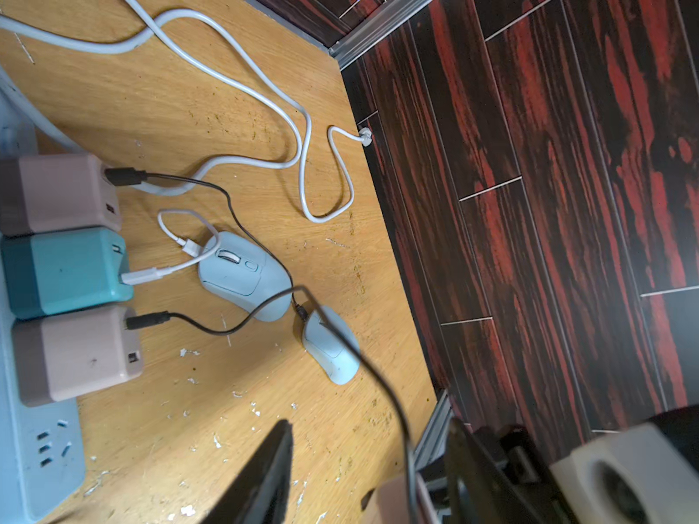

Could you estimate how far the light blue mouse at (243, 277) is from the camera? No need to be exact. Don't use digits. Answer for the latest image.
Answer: two hundred eighty-three millimetres
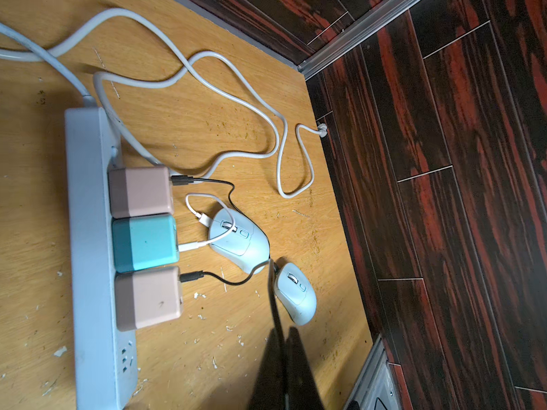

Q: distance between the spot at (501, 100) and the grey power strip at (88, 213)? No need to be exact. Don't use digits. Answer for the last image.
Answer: six hundred forty-eight millimetres
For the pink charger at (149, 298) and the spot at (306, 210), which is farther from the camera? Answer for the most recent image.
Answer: the spot at (306, 210)
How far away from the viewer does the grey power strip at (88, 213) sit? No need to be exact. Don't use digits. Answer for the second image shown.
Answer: one hundred seventy-eight millimetres
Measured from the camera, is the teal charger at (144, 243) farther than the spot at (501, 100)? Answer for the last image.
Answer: nope
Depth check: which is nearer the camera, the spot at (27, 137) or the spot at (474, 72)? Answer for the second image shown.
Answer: the spot at (27, 137)
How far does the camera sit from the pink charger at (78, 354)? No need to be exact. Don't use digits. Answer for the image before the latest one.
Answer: one hundred fifty-five millimetres
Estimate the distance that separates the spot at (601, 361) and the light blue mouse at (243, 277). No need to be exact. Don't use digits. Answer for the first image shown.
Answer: five hundred ninety-three millimetres
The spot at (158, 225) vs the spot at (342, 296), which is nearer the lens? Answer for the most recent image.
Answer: the spot at (158, 225)
